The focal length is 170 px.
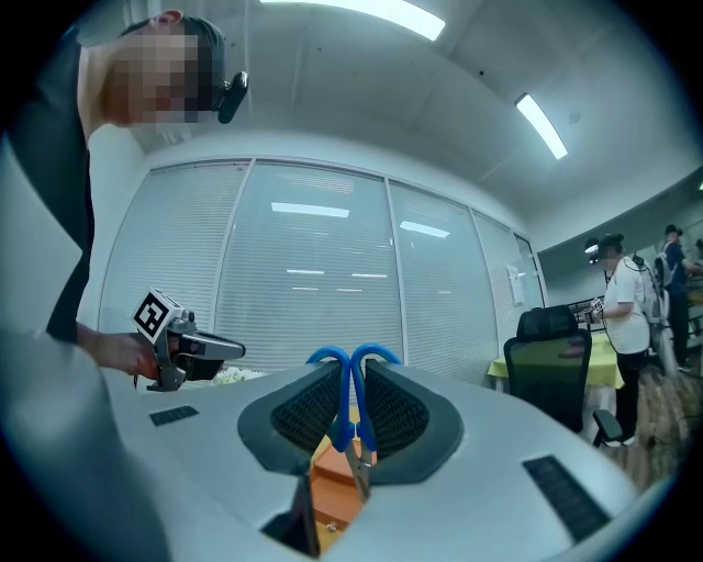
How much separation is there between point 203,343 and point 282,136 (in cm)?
174.4

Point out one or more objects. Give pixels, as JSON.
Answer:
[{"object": "scissors", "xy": [354, 415]}, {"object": "box", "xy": [331, 492]}]

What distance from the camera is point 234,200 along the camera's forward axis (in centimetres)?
92.0

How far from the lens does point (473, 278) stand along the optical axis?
1324mm

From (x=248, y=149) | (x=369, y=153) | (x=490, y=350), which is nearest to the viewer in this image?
(x=248, y=149)

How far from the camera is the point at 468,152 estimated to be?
194.4 cm

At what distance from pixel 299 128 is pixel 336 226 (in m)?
1.190

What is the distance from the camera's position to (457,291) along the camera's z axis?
1.220 metres

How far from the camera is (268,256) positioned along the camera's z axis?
89.6 centimetres

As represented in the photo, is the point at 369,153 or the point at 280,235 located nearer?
the point at 280,235

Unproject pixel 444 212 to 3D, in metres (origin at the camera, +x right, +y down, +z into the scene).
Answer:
(0.904, -0.665, 1.440)

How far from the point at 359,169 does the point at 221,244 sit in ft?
3.875

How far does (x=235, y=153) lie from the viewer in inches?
39.52

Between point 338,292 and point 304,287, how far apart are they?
0.197m

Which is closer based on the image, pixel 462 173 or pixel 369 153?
pixel 369 153

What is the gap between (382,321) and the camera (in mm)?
981

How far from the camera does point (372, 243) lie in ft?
3.620

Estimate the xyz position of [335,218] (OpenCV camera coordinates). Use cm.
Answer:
(-11.1, -41.2, 107.5)
